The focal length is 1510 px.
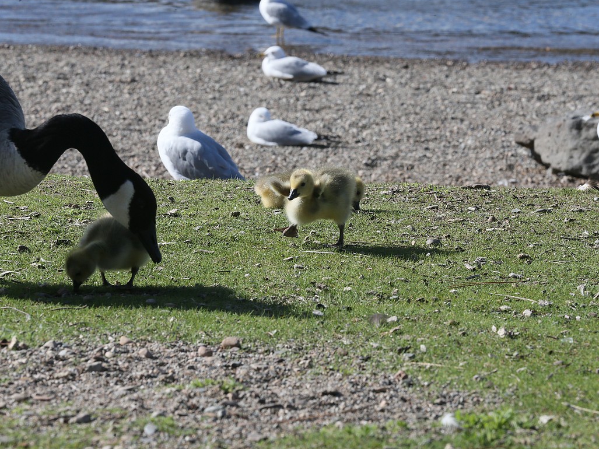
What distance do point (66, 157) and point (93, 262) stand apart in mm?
16926

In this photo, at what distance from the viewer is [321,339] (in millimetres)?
10288

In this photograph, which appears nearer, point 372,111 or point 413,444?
point 413,444

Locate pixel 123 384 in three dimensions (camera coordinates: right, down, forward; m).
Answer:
(-1.03, 0.94, 8.91)

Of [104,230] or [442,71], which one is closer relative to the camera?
[104,230]

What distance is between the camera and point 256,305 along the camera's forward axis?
11558 millimetres

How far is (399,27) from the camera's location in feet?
202

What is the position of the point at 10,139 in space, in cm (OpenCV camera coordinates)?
(-226, -66, 1182)

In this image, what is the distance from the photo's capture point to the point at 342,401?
339 inches

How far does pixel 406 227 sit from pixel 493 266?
231cm

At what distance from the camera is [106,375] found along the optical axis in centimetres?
910

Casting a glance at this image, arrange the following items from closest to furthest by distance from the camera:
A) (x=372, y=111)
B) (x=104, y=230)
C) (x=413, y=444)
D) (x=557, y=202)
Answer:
(x=413, y=444)
(x=104, y=230)
(x=557, y=202)
(x=372, y=111)

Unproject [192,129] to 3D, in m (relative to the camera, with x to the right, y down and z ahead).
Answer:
(-1.63, -1.45, 23.00)

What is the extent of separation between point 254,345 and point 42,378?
1635 millimetres

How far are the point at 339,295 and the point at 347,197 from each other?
237cm

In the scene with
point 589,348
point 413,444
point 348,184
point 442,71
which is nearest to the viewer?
point 413,444

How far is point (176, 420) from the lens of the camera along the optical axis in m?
8.00

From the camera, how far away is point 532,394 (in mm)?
8722

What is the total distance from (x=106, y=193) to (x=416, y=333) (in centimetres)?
247

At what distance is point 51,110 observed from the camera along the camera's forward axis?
110 feet

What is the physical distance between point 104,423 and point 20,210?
28.0ft

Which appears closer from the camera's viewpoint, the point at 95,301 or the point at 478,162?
the point at 95,301

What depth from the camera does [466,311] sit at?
1147 cm
